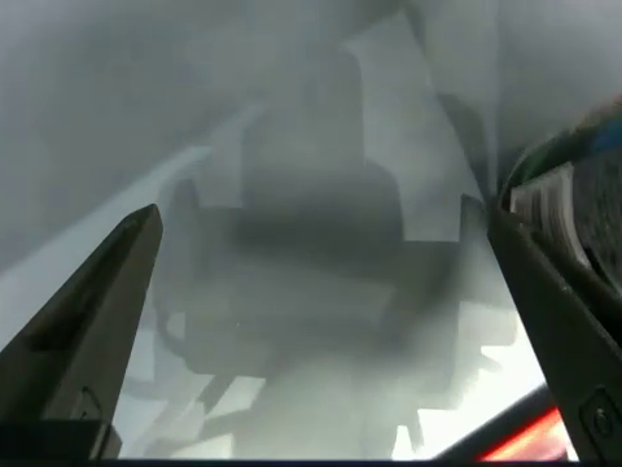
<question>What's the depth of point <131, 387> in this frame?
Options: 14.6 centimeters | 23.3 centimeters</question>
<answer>14.6 centimeters</answer>
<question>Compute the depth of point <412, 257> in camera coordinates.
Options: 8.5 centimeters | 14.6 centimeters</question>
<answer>14.6 centimeters</answer>
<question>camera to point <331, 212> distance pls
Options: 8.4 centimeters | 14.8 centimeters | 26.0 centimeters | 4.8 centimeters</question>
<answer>14.8 centimeters</answer>
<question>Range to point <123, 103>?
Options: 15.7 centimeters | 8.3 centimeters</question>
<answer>15.7 centimeters</answer>
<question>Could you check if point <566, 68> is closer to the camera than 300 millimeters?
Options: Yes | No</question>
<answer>Yes</answer>
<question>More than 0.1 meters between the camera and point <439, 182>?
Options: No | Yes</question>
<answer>Yes</answer>
